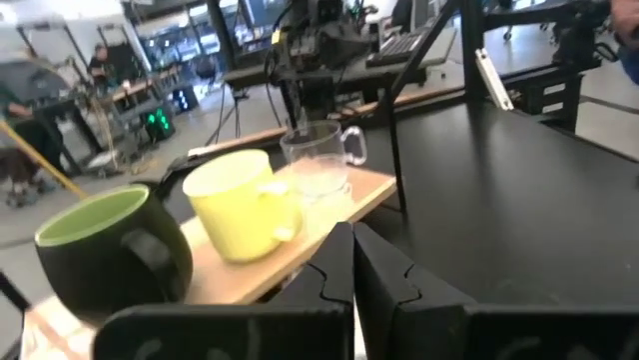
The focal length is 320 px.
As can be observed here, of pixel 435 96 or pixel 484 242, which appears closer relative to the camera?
pixel 484 242

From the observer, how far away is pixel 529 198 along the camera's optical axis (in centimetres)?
38.7

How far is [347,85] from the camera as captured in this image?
1.045m

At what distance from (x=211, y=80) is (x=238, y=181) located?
5225 millimetres

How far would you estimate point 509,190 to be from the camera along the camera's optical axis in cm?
40.9

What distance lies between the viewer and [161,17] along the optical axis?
4464 mm

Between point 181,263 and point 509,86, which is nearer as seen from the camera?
point 181,263

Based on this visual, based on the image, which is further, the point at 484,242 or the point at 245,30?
the point at 245,30

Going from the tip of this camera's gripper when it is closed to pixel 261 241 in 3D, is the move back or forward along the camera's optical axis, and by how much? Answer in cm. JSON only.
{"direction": "forward", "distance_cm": 21.2}

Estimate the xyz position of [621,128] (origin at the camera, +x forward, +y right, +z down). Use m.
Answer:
(2.259, 2.115, -0.388)

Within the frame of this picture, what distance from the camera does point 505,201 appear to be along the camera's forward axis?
1.288 feet

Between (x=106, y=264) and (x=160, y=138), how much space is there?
4.753m

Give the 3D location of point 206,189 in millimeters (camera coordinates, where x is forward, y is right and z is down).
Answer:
(299, -107, 6)

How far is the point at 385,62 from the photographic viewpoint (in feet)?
3.293

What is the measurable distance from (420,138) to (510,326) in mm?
612

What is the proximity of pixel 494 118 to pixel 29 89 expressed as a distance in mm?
4670

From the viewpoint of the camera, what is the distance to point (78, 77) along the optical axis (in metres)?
3.913

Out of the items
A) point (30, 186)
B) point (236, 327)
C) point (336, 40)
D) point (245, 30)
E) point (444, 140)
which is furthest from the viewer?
point (30, 186)

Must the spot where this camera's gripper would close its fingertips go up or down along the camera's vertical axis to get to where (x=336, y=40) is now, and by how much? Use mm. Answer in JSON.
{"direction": "up", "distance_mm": 252}

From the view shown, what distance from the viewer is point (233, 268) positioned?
0.334m

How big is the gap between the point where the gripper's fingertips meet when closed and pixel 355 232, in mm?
15

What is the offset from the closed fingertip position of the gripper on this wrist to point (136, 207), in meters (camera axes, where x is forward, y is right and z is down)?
(0.148, -0.159, 0.000)

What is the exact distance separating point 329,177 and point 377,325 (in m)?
0.327

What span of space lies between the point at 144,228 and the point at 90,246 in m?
0.037

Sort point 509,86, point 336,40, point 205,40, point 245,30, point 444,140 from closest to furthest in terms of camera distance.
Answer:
point 336,40 < point 444,140 < point 509,86 < point 245,30 < point 205,40

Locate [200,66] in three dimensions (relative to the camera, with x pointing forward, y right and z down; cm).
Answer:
(485.5, -183.7, -176.3)

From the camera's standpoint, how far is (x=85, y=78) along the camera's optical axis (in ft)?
12.995
